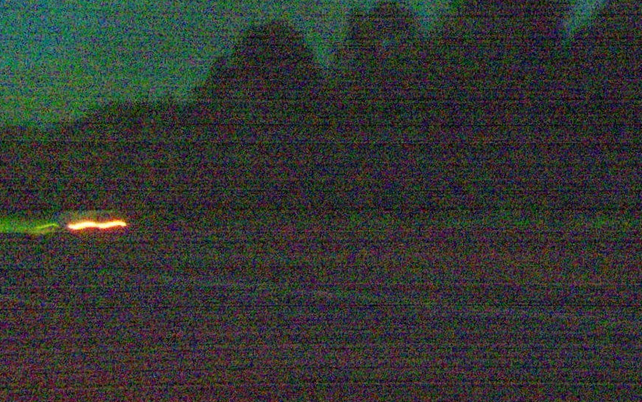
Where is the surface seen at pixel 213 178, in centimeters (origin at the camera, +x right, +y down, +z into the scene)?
(-837, -176, 6209)

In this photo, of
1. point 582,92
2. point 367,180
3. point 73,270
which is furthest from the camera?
point 367,180

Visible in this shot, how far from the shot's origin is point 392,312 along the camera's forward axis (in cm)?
1106

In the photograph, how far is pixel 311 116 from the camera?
163 ft

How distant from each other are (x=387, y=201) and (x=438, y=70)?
466 inches

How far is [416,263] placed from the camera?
13.6 m

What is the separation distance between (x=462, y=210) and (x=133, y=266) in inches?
910

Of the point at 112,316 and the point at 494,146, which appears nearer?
the point at 112,316

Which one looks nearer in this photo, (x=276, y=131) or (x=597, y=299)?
(x=597, y=299)

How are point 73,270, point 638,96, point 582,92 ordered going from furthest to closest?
1. point 582,92
2. point 638,96
3. point 73,270

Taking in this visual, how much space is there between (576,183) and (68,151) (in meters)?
50.9

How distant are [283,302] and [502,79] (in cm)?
2859

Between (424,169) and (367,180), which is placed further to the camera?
(367,180)

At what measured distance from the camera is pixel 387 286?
1385cm

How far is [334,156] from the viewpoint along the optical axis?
50345 millimetres

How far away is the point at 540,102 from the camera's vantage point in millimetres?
36971

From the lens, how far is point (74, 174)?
243 ft

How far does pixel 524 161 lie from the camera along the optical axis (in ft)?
125

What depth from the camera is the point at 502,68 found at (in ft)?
136

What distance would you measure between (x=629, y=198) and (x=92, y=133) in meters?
56.0

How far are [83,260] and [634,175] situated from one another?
24.0 metres

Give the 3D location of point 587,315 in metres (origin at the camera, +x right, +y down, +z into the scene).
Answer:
(3.69, 1.56, 9.83)

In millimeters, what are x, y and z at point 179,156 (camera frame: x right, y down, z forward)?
(-10933, -3398, 61777)
